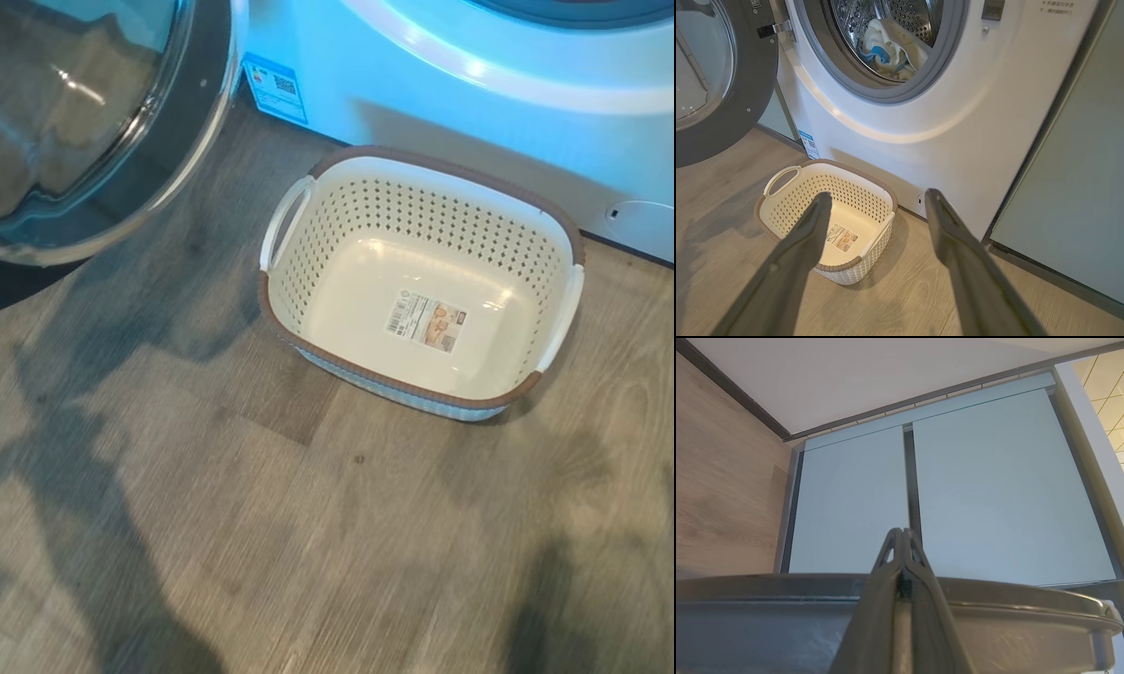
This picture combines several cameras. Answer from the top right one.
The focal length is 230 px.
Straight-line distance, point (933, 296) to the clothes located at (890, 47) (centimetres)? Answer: 54.7 centimetres
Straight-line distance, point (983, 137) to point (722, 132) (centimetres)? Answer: 50.9 centimetres
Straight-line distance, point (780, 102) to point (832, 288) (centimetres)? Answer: 52.9 centimetres
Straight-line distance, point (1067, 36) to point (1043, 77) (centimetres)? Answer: 4.5 centimetres
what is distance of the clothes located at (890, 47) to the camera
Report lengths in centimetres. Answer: 49.8 centimetres
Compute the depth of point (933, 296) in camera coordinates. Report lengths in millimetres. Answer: 492 millimetres
